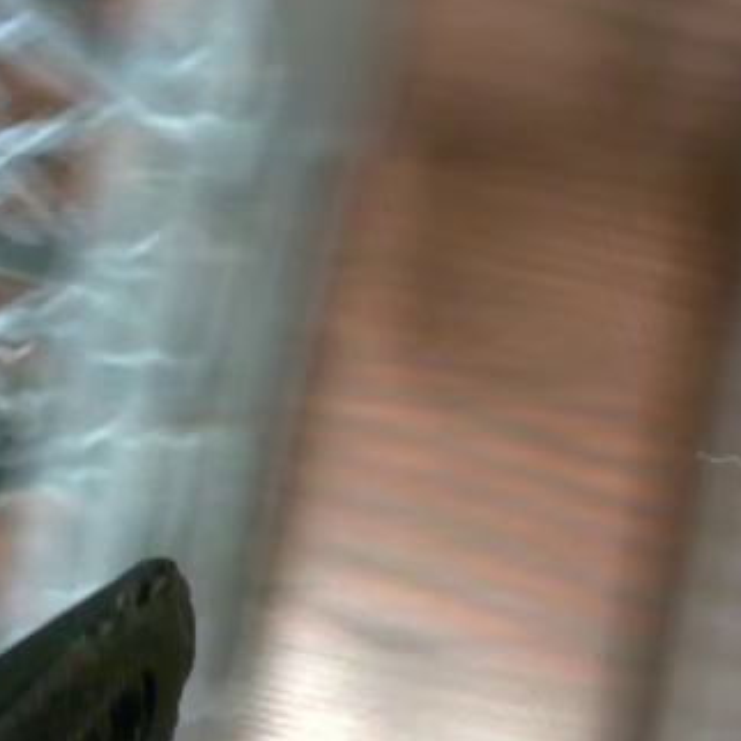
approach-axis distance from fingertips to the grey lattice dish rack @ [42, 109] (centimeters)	15.2
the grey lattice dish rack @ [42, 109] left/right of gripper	left
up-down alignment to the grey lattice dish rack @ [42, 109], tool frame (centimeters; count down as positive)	-3.5
